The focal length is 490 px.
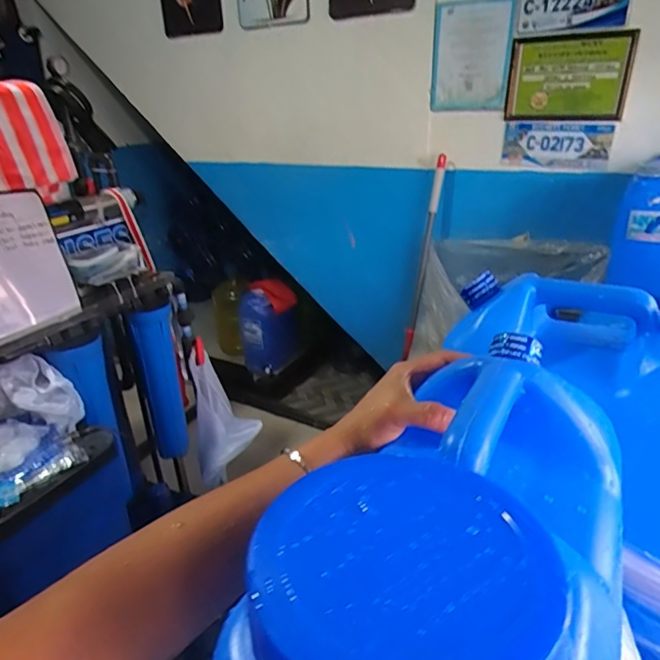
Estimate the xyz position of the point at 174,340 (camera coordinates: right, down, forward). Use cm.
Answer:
(-47.1, 3.1, 148.1)

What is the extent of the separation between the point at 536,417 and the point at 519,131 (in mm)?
1495

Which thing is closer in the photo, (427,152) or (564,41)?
(564,41)

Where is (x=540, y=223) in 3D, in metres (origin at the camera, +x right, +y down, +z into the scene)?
(0.702, -0.355, 1.626)

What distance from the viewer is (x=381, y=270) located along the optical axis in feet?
7.808

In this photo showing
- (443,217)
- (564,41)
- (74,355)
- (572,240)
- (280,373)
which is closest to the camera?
(74,355)

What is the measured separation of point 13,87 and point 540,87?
148.1 cm

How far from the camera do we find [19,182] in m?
1.212

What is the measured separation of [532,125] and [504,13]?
33.5 centimetres

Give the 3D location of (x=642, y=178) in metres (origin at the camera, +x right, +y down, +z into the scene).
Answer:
(0.759, -0.368, 1.185)

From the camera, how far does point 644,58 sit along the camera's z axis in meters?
1.336

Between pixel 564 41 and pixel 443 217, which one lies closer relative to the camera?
pixel 564 41

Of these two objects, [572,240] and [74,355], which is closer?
[74,355]

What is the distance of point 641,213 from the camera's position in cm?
119.0

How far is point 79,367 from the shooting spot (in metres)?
1.238

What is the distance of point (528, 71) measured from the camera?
1.487 metres

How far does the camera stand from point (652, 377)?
0.419 m

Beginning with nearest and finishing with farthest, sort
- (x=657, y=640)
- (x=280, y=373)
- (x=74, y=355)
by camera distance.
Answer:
(x=657, y=640)
(x=74, y=355)
(x=280, y=373)

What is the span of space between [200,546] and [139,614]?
0.050 meters

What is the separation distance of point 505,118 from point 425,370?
1448 mm

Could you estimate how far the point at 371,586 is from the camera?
0.173 meters

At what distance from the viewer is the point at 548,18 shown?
1.418m

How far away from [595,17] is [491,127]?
0.383 metres
